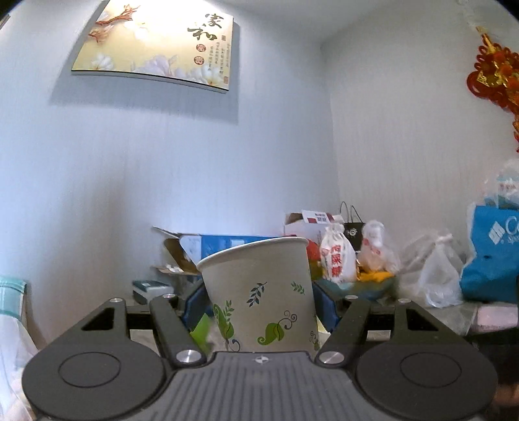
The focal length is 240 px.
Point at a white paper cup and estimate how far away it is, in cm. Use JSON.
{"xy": [258, 285], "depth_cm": 11.1}
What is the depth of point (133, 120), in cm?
72.8
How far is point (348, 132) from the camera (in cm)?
119.8
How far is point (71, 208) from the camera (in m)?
0.610
